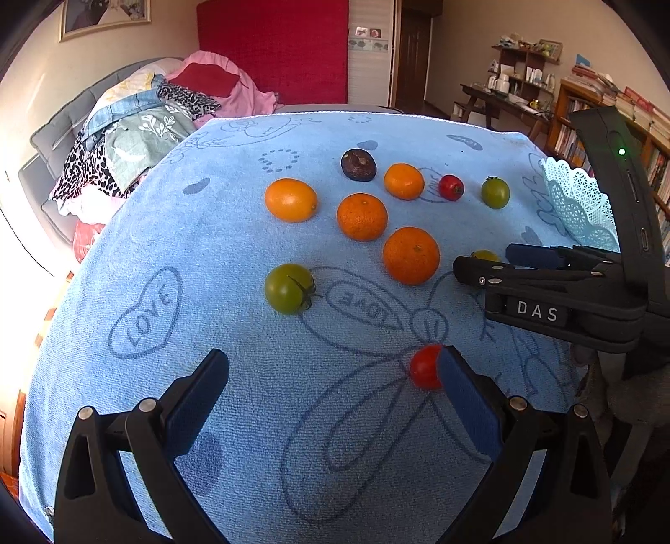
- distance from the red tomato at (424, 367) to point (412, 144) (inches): 13.9
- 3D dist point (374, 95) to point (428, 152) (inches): 126.9
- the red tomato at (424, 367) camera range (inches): 4.7
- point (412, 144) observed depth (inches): 13.9
